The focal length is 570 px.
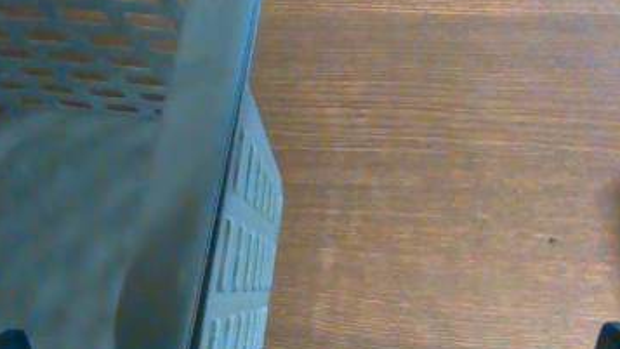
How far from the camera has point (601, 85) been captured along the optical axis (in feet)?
1.272

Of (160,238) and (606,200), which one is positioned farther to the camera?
(606,200)

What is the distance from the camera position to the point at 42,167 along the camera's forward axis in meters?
0.421

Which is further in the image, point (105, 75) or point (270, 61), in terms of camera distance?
point (270, 61)

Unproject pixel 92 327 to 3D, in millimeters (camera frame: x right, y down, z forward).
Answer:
(-149, 105, 390)

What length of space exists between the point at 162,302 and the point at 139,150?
0.319 metres

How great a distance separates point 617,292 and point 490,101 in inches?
5.91

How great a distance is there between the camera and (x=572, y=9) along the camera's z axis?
40.3 cm

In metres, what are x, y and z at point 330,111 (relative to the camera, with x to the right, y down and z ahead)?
(0.015, -0.046, 0.415)

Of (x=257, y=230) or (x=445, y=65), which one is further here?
(x=445, y=65)

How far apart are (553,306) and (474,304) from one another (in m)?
0.049

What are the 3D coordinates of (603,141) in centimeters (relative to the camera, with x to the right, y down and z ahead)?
(20.0, -2.3, 38.0)

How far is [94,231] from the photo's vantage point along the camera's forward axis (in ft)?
1.331

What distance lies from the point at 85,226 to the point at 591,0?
1.315 ft

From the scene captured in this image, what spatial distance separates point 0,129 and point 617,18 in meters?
0.462

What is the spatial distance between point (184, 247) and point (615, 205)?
0.341 m

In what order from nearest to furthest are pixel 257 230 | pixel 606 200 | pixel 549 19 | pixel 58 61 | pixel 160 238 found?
pixel 160 238, pixel 257 230, pixel 58 61, pixel 606 200, pixel 549 19

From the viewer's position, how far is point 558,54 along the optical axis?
39.8 cm

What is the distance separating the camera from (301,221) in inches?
15.77

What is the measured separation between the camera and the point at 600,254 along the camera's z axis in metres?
0.364

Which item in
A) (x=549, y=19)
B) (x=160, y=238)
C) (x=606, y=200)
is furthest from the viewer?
(x=549, y=19)

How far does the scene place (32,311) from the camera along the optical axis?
39.8cm

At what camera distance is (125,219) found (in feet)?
1.333
